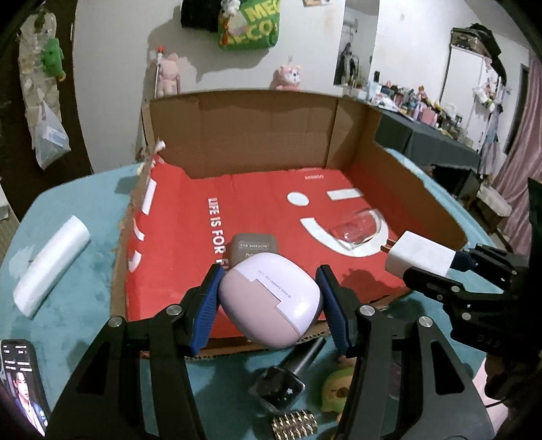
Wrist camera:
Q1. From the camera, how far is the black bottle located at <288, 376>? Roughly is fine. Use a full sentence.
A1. The camera sees the black bottle located at <288, 376> at a depth of 5 inches.

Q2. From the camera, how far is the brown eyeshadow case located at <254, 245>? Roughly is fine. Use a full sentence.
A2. The camera sees the brown eyeshadow case located at <254, 245> at a depth of 8 inches.

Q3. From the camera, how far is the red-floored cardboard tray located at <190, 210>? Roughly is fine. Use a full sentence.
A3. The camera sees the red-floored cardboard tray located at <190, 210> at a depth of 10 inches.

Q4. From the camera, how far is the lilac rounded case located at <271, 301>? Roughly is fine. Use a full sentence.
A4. The camera sees the lilac rounded case located at <271, 301> at a depth of 3 inches.

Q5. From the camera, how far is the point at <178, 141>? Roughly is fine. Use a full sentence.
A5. The camera sees the point at <178, 141> at a depth of 10 inches.

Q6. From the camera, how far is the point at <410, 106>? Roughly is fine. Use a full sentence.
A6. The camera sees the point at <410, 106> at a depth of 45 inches.

